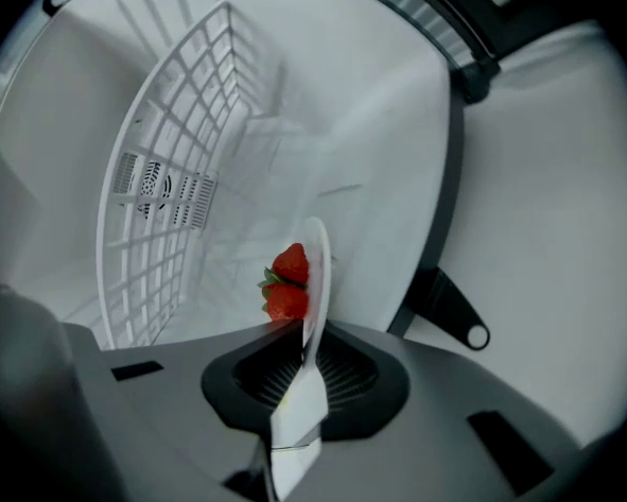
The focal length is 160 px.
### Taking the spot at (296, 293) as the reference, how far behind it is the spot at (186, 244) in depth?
75 millimetres

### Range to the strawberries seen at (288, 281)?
128 millimetres

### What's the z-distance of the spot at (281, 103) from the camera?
167 millimetres

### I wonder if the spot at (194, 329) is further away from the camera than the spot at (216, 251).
no

